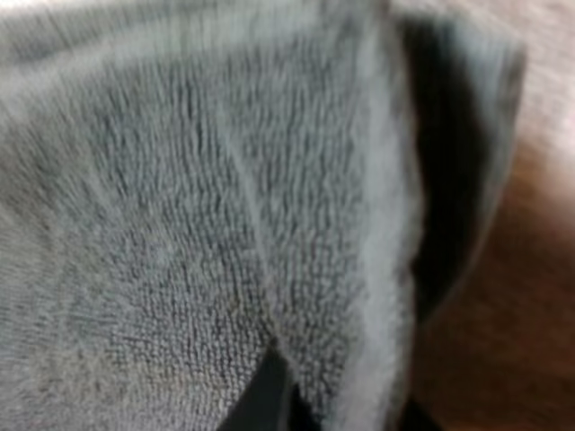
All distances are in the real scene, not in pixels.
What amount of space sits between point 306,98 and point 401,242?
0.104 ft

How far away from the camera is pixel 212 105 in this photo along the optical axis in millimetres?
116

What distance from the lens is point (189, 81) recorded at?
0.385ft

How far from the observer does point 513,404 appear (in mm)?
103

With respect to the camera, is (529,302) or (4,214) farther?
(4,214)

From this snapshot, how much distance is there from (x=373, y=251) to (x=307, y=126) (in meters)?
0.027

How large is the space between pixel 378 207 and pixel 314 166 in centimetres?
1.5

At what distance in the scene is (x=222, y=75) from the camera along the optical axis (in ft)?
0.365

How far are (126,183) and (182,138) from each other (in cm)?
2.3

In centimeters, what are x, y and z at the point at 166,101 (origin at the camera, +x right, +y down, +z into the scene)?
(-2.9, -2.7, 12.3)

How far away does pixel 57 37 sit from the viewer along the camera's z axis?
0.454ft

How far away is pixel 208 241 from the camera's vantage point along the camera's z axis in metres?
0.126

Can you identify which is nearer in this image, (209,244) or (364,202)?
(364,202)

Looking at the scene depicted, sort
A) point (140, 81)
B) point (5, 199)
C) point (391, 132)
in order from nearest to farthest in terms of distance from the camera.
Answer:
point (391, 132) < point (140, 81) < point (5, 199)

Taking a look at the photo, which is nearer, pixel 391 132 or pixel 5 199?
pixel 391 132

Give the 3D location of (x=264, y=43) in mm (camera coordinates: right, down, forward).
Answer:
(-6, -34, 103)

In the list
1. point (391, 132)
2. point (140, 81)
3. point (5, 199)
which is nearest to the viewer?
point (391, 132)

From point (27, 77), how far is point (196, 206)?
0.197 ft

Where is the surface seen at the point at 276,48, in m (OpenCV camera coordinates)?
(-0.003, -0.033, 0.102)

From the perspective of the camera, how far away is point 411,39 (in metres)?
0.098

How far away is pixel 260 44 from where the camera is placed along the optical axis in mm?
104

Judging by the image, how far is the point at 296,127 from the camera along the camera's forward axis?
104 millimetres
